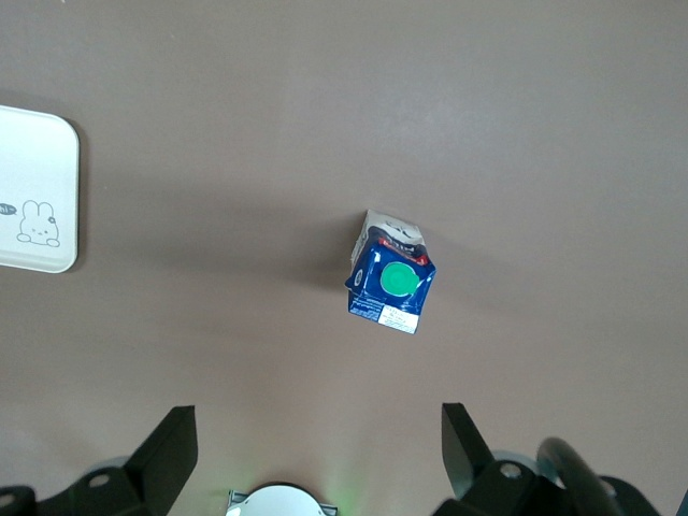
[request] Is it pixel (102, 482) or pixel (633, 231) that's closer to the camera?
[reply] Pixel (102, 482).
[request] Less than 400mm from the camera: is that where pixel (534, 213) is? Answer yes or no.
[reply] No.
[request] How far away does pixel (450, 132) sit from the point where this was shot?
[reply] 556mm.
[request] Estimate how far from the lens pixel (209, 292) is.
[reply] 612mm.
[request] Please determine how far apart pixel (547, 326) and pixel (339, 359) are.
[reply] 320mm.
[request] i need the depth for pixel (547, 326)
[reply] 626mm.
[request] Check whether the distance from the camera to pixel (339, 359) is below 1000mm. Answer yes or no.
[reply] Yes.
